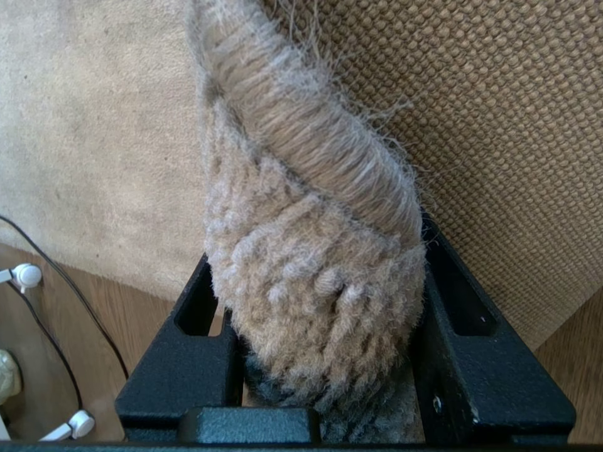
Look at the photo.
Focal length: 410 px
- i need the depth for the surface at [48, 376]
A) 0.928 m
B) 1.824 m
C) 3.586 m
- A
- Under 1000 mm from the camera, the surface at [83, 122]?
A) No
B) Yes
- B
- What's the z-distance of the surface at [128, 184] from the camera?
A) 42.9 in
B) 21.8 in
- B
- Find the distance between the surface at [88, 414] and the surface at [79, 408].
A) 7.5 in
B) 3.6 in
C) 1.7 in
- C
